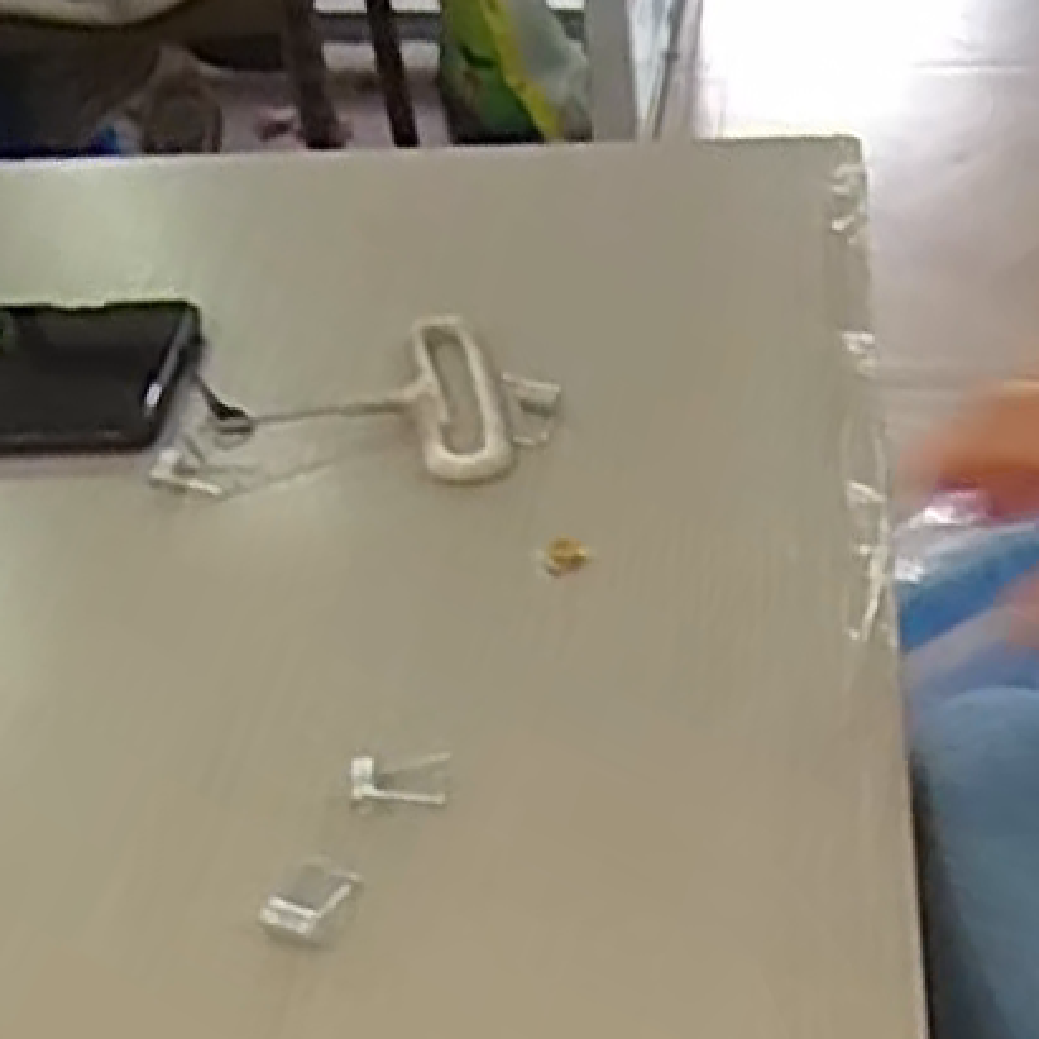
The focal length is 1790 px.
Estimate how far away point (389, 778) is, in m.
0.429
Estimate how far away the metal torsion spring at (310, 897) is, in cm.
40.2
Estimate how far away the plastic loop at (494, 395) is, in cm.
54.9
